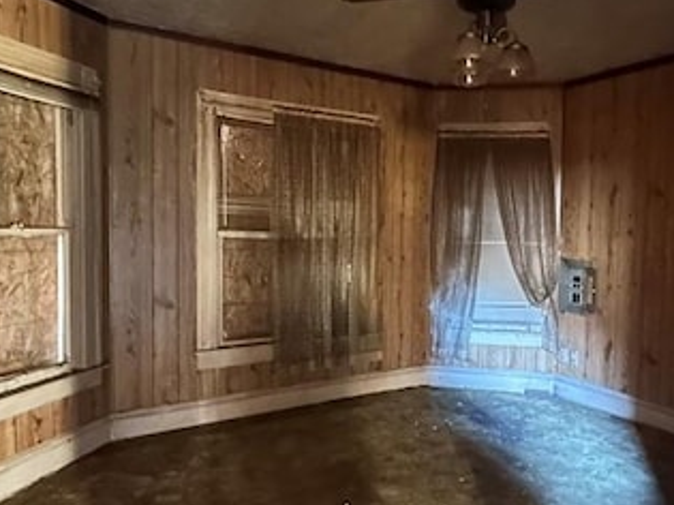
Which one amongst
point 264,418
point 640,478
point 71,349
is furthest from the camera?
point 264,418

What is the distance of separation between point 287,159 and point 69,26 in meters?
1.36

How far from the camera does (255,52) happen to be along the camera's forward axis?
13.0 feet

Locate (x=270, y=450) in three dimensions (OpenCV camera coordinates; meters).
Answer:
(-0.35, 1.13, 3.46)

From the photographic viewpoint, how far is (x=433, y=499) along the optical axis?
2715 millimetres

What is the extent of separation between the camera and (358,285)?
435cm

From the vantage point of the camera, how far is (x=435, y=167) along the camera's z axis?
454cm

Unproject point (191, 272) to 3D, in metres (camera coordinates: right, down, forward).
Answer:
(-0.85, 0.13, 3.85)

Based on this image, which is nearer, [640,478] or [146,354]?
[640,478]

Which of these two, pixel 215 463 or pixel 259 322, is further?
pixel 259 322

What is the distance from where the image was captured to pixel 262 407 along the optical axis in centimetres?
411

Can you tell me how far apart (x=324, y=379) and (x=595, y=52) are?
2877 millimetres

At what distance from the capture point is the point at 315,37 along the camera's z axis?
374cm

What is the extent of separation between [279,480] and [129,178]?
6.19 ft

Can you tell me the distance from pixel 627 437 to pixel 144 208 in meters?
3.21

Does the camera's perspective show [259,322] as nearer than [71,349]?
No

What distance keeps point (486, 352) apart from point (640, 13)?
2610 millimetres

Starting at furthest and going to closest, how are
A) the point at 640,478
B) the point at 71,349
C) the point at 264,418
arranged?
the point at 264,418, the point at 71,349, the point at 640,478

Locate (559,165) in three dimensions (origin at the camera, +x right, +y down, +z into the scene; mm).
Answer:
(1679, -647, 4264)

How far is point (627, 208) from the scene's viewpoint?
3789 millimetres

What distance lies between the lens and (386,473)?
3.04 metres

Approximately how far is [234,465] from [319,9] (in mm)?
2490

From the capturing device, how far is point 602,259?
13.1 feet
